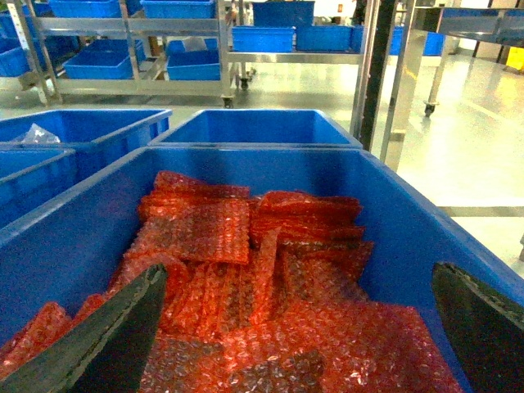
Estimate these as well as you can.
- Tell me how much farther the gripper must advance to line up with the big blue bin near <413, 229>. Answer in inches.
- 7.0 inches.
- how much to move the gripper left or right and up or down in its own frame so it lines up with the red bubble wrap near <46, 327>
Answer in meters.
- 0.170 meters left, 0.126 meters down.
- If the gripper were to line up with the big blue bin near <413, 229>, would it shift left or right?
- Right.
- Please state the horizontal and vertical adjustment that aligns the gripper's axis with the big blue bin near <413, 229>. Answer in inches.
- 4.9 inches right, 4.0 inches down.
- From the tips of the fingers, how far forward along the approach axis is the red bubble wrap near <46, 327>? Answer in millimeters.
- 82 millimeters.
